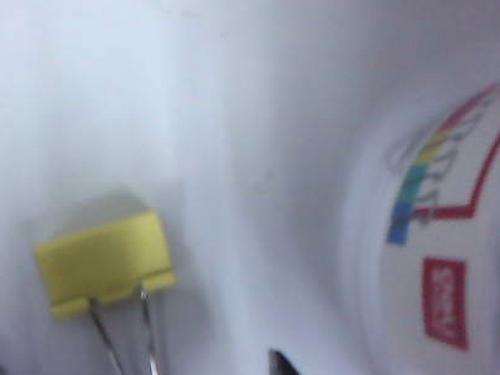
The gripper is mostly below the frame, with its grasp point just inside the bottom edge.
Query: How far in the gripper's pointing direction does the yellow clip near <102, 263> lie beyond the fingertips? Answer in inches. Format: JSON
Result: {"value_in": 0.9}
